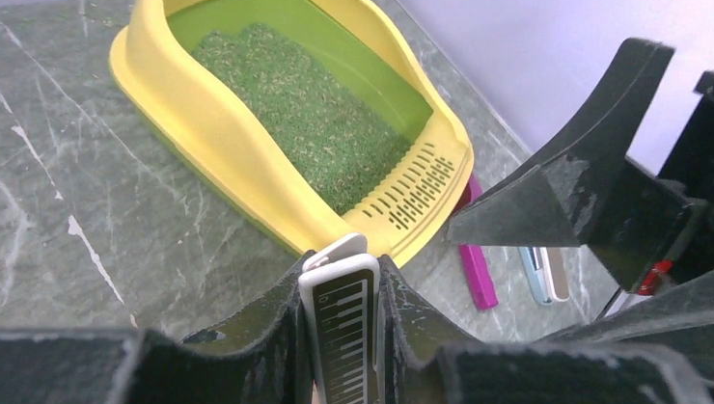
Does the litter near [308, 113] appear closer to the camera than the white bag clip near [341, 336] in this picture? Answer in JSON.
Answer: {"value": false}
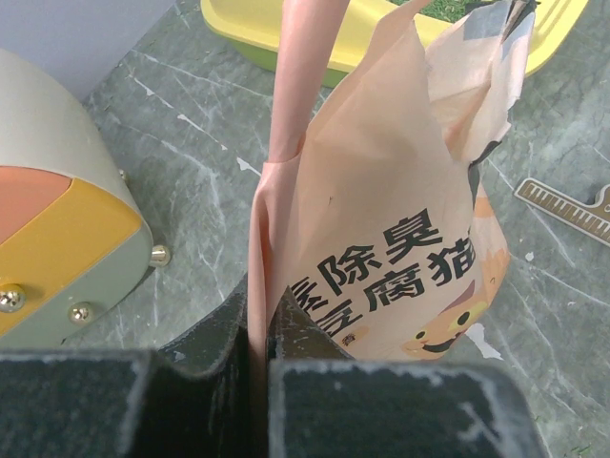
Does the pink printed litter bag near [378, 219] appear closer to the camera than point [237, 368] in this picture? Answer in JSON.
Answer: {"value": false}
